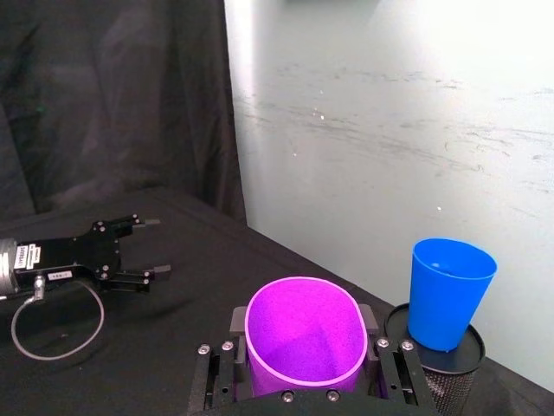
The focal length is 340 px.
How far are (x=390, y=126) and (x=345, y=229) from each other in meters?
0.297

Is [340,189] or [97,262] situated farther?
[340,189]

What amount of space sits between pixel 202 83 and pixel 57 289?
0.614m

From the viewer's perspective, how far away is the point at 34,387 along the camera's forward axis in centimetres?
35.3

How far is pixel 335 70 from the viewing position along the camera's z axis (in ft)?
2.585

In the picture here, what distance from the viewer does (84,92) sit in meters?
0.746

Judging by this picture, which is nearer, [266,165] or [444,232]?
[444,232]

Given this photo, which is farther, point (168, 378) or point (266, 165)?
point (266, 165)

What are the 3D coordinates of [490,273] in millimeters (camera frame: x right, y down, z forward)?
(168, 51, 266)

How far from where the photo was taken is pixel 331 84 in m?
0.806

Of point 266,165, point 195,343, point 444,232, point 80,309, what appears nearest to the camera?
point 195,343

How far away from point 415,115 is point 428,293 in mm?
510

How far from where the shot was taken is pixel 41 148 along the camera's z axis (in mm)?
734

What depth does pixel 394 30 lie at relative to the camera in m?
0.667

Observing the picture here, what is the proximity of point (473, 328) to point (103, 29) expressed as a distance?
86.0 centimetres

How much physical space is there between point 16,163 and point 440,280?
0.830m

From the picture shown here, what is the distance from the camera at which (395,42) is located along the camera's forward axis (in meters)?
0.672

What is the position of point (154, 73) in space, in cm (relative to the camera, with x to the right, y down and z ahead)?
(-29.2, -32.4, 81.3)

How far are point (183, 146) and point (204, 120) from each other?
0.310 feet

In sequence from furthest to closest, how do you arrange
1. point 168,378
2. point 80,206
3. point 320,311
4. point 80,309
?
point 80,206, point 80,309, point 168,378, point 320,311

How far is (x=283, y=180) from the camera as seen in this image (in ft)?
3.351

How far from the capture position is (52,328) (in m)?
0.428

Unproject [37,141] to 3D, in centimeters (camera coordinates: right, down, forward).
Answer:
(-51.3, -14.3, 72.5)
